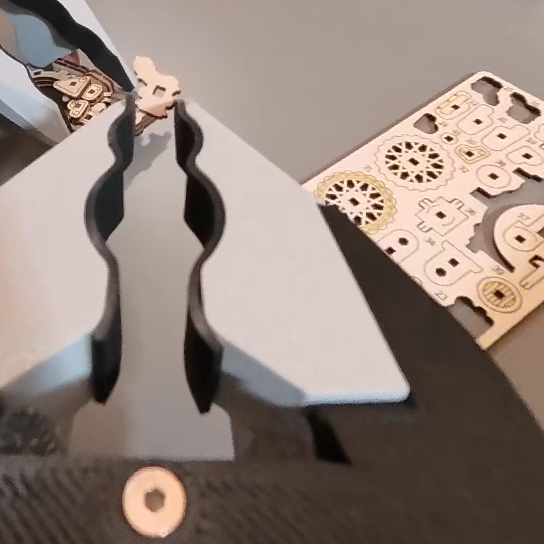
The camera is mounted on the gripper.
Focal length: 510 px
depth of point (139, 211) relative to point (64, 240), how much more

Approx. 15.2 cm.

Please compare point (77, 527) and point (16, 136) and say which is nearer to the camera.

Point (77, 527).

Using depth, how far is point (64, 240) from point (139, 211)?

Approx. 15.7 cm.

